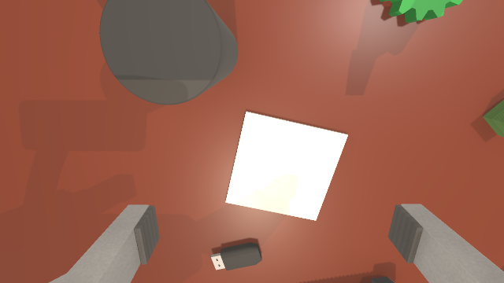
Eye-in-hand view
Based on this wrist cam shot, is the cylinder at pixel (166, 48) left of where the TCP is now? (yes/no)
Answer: yes
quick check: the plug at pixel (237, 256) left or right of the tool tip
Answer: The plug at pixel (237, 256)? left.
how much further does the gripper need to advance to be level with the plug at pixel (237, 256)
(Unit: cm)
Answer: 6.9 cm from the fingertips.
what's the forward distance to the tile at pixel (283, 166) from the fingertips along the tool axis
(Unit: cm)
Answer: Around 7.6 cm to go.
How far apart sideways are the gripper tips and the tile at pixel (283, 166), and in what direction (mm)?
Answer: Estimate: 14 mm right.
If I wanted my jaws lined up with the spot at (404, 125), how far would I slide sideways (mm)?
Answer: About 98 mm right, I think.
